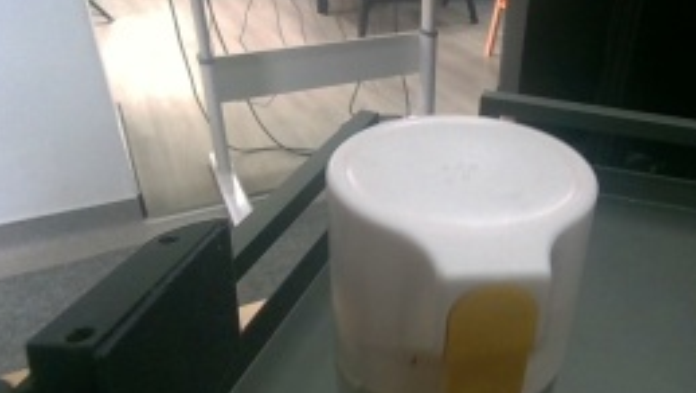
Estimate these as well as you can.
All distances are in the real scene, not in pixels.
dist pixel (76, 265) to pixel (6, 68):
0.52 m
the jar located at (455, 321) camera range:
0.10 m
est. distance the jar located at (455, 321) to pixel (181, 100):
2.69 m
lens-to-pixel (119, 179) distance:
1.82 m
